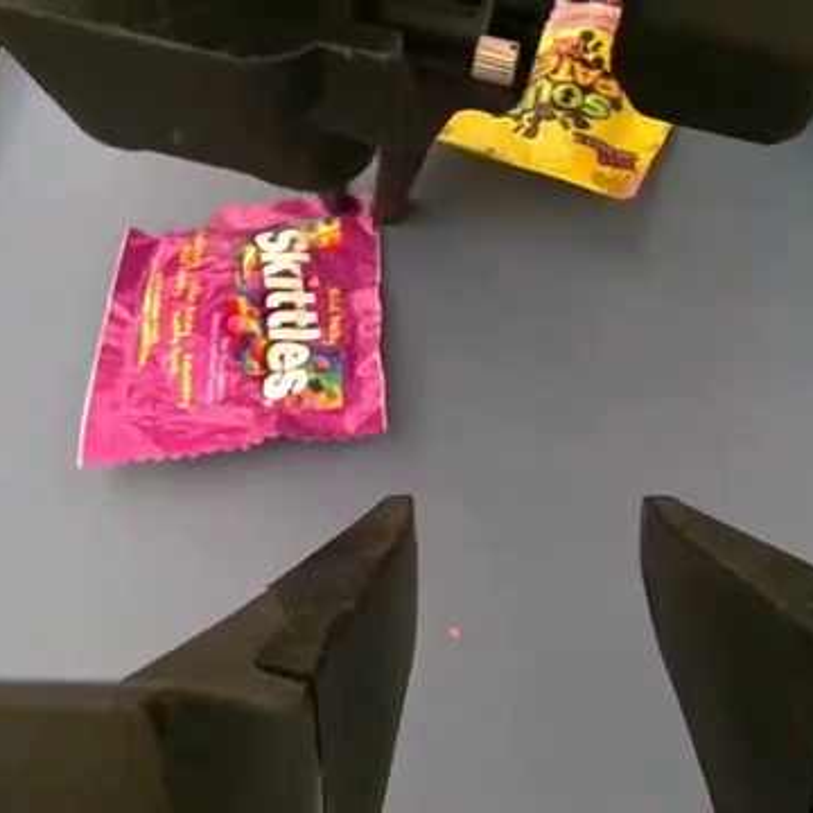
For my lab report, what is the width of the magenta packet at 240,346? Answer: About 80 mm.
